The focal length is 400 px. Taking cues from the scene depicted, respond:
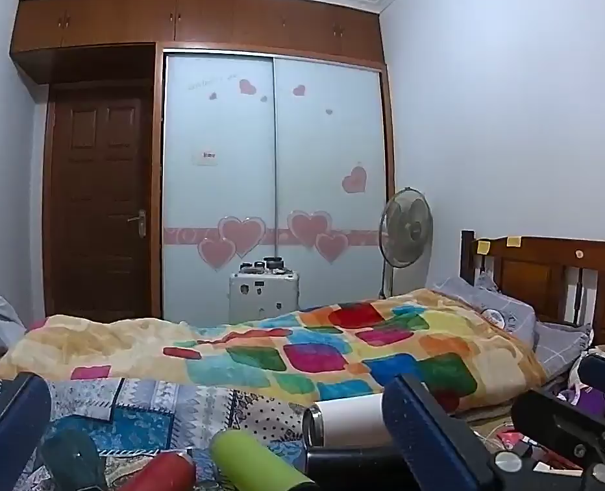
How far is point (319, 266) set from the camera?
253.2 centimetres

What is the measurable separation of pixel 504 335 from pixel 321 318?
2.156 feet

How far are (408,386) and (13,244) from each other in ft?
9.28

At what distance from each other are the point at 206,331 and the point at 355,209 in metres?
1.53

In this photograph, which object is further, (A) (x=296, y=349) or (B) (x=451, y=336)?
(B) (x=451, y=336)

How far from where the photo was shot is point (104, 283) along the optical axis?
269.8 cm

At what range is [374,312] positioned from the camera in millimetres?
1398

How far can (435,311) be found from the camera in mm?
1344

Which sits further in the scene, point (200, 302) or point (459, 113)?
point (200, 302)

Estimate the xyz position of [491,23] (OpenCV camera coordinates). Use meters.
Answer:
(0.968, -1.044, 1.550)

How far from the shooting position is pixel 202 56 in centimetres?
228.1

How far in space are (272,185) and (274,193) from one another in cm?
5.3

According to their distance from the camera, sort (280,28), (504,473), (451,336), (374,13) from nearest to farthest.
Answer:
(504,473)
(451,336)
(280,28)
(374,13)

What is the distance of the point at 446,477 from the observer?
0.08 meters

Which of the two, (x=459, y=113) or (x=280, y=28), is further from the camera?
(x=280, y=28)

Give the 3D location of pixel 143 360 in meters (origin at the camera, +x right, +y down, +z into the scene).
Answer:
(-0.349, 0.259, 0.816)

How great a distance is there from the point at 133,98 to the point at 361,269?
2.08 m

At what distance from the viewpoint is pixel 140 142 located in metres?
2.73

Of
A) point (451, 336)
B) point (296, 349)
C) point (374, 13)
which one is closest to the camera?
point (296, 349)

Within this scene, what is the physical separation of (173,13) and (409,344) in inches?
91.93

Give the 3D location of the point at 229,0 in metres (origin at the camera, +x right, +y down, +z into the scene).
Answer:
(-0.401, -1.640, 2.270)

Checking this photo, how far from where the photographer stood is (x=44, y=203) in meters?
2.53

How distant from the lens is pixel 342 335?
1224 millimetres
